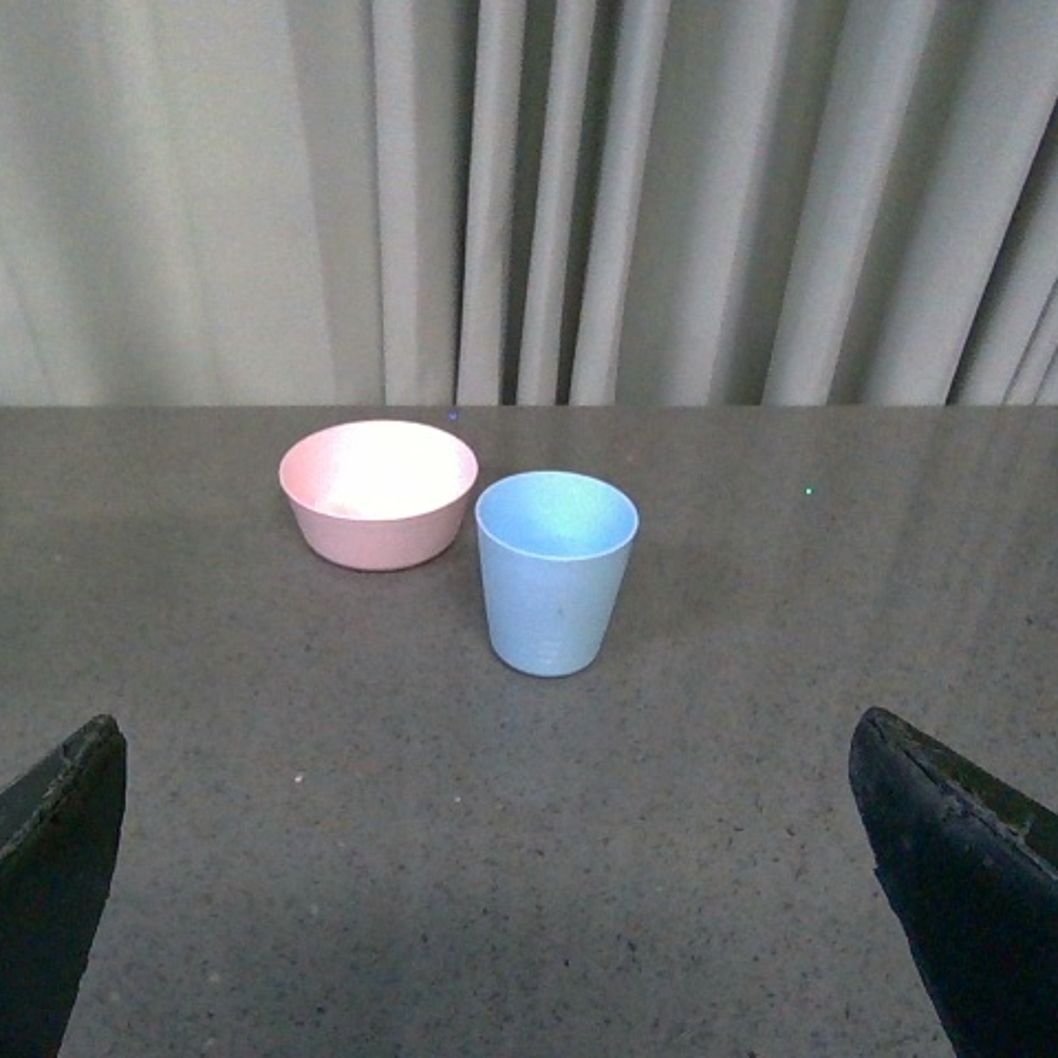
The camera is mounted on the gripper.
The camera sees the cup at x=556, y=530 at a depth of 45.9 cm.
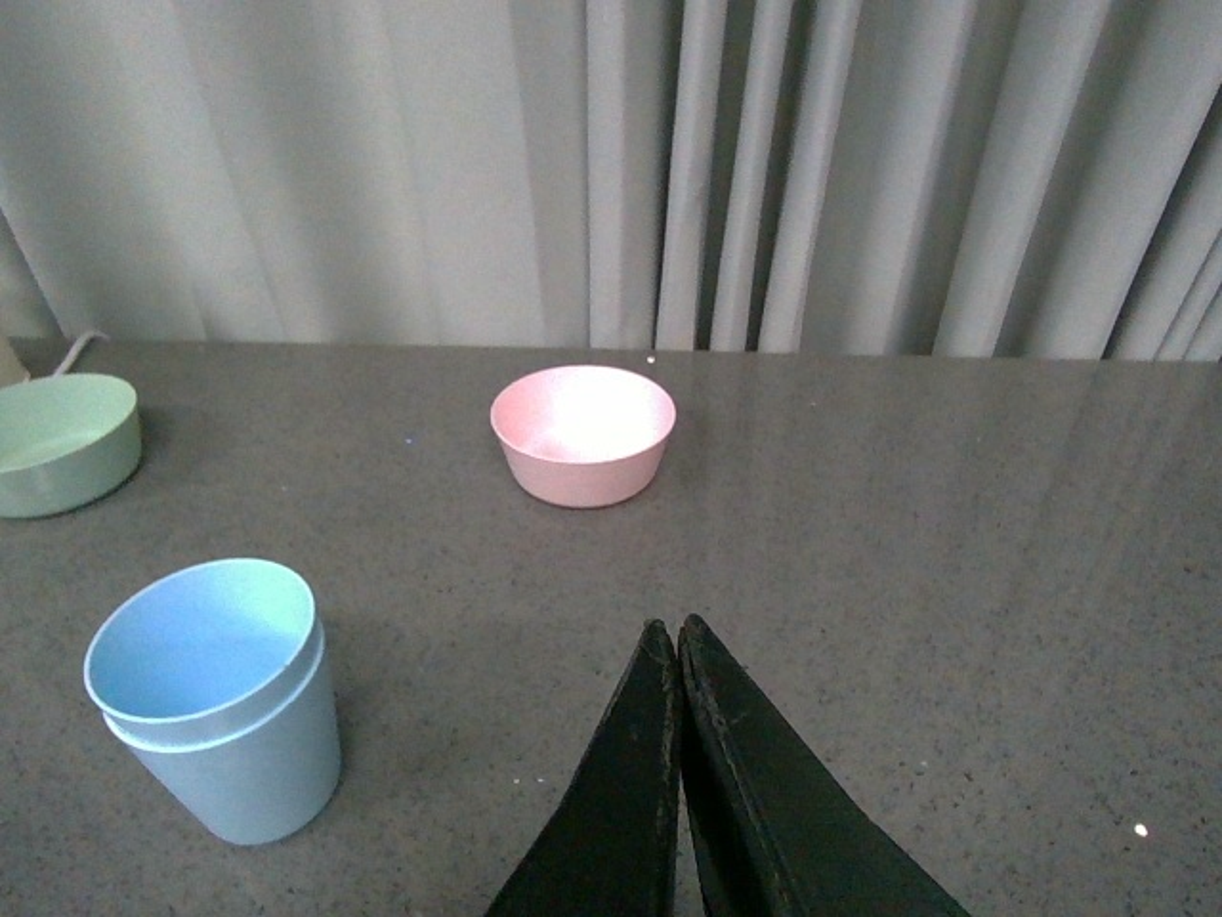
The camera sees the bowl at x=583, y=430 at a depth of 55.2 cm.
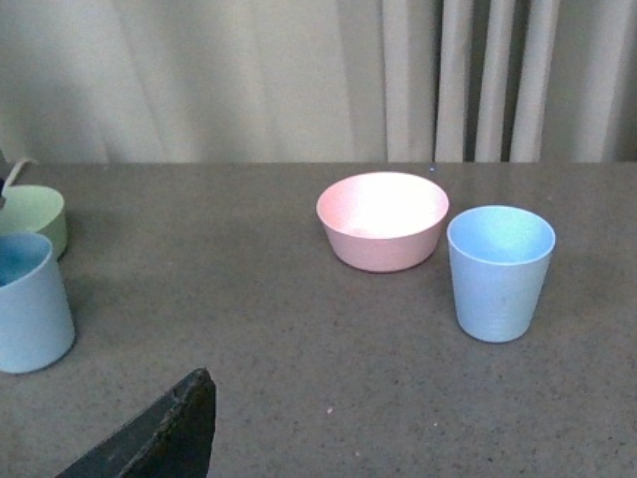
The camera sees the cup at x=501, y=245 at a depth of 45.9 cm.
